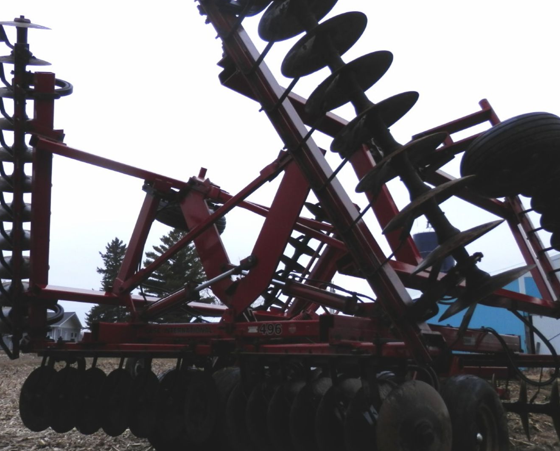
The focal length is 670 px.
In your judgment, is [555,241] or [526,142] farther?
[555,241]

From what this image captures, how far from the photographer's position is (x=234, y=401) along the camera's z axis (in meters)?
4.38

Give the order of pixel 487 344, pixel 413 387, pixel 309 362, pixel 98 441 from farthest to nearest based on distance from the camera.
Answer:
1. pixel 98 441
2. pixel 487 344
3. pixel 309 362
4. pixel 413 387

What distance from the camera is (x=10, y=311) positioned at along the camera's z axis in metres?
5.42

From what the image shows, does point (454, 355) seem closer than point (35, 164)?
Yes

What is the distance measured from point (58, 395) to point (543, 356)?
3.82m

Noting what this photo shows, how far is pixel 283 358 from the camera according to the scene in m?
4.05

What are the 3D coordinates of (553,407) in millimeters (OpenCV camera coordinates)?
(2024, 1348, 5009)

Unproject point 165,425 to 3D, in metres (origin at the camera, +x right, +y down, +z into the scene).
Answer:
(-0.81, 1.42, 4.87)

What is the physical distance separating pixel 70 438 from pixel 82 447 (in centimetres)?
47

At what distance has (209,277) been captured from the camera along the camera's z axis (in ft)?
16.6

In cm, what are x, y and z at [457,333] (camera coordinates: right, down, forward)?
(112, 68, 425)

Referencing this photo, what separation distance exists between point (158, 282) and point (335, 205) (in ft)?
23.0

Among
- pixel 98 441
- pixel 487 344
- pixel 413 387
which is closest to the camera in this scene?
pixel 413 387

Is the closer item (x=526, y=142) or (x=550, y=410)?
(x=526, y=142)

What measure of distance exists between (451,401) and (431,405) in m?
0.33

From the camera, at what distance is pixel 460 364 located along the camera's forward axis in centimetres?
433

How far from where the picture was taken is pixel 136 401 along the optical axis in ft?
16.4

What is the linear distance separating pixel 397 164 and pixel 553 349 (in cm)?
231

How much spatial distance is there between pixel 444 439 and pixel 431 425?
0.10 meters

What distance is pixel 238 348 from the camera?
4.39 metres

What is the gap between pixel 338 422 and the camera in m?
3.72

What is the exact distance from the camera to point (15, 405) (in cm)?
799
